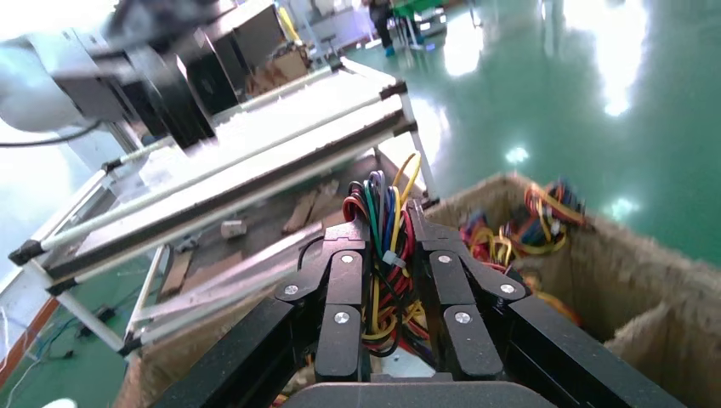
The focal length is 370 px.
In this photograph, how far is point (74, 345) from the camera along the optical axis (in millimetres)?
2181

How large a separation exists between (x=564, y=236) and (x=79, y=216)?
53.46 inches

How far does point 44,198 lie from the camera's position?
259.7 cm

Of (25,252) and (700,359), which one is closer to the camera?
(700,359)

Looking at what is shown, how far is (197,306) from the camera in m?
1.230

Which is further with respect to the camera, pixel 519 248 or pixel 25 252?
pixel 25 252

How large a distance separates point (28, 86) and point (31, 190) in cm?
286.2

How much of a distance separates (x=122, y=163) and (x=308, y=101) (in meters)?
0.808

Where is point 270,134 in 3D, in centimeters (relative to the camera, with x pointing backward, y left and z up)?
(-117.3, 29.2, 23.3)

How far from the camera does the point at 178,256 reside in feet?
5.278

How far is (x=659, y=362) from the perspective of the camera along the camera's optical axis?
0.841 feet

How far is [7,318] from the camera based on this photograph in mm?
2220

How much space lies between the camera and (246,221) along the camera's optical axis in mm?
1644

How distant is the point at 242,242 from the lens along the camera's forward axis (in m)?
1.511

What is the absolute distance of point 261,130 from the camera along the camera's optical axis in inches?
48.78

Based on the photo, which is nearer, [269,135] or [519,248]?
[519,248]

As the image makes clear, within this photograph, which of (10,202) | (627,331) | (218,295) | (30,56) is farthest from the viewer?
(10,202)

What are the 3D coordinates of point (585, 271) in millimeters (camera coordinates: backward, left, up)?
(-295, -178, -51)

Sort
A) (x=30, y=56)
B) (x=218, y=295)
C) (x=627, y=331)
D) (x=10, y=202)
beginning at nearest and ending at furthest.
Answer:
(x=627, y=331), (x=30, y=56), (x=218, y=295), (x=10, y=202)

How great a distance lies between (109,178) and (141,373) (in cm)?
137.2

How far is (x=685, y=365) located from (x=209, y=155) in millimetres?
1262

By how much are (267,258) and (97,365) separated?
1.408 m

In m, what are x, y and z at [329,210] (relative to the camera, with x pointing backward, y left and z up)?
(-1.489, 0.135, -0.009)
